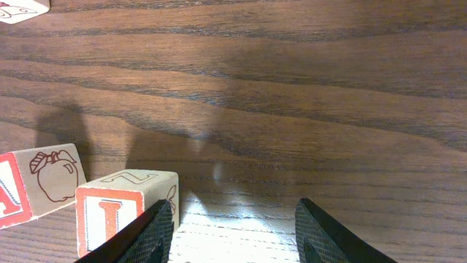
The gap between the jaw tips and the block at (41, 171) is about 3.4 inches.
